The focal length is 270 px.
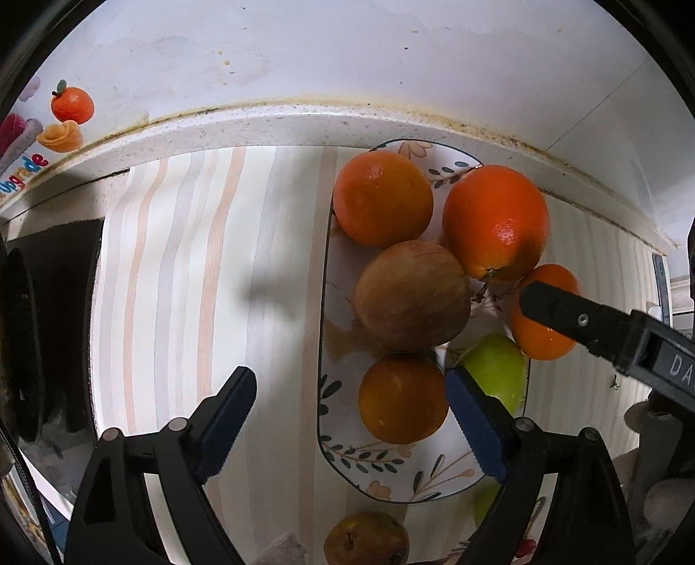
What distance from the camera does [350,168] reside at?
142 millimetres

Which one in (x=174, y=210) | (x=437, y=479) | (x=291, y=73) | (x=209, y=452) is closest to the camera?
(x=209, y=452)

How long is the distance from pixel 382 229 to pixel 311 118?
11.1cm

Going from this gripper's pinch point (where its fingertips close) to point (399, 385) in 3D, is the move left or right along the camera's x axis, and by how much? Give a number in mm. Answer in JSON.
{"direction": "right", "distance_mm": 26}

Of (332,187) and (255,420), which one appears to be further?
(332,187)

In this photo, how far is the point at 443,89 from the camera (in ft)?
0.462

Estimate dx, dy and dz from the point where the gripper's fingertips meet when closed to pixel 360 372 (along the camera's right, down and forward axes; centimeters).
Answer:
(0.8, 1.7, 4.3)

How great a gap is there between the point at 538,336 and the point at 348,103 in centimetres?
20.7

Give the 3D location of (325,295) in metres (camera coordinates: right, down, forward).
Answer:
(-0.015, 0.000, 0.161)

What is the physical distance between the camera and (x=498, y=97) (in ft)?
0.437

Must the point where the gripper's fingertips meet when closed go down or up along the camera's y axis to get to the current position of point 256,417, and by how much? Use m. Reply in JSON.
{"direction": "down", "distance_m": 0.056}

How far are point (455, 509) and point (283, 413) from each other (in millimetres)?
183

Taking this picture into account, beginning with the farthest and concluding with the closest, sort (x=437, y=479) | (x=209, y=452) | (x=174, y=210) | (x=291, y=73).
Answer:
(x=174, y=210) > (x=437, y=479) > (x=291, y=73) > (x=209, y=452)

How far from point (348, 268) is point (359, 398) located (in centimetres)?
8.1

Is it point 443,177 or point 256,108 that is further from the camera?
point 443,177

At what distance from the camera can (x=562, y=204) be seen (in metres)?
0.222

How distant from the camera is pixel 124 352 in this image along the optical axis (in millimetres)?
168

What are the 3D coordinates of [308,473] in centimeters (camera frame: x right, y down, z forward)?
(-3.1, 13.6, 17.0)

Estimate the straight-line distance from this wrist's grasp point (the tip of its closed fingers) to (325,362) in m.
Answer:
0.030

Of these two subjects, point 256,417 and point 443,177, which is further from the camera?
point 443,177

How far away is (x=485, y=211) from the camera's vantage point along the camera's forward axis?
134 millimetres

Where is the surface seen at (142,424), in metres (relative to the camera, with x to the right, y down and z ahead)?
(-0.183, 0.115, 0.161)

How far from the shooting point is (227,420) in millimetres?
80

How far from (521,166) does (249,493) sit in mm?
378

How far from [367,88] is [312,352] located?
19.6 centimetres

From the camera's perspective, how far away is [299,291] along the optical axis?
0.615ft

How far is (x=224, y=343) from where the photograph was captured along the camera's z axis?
0.179 meters
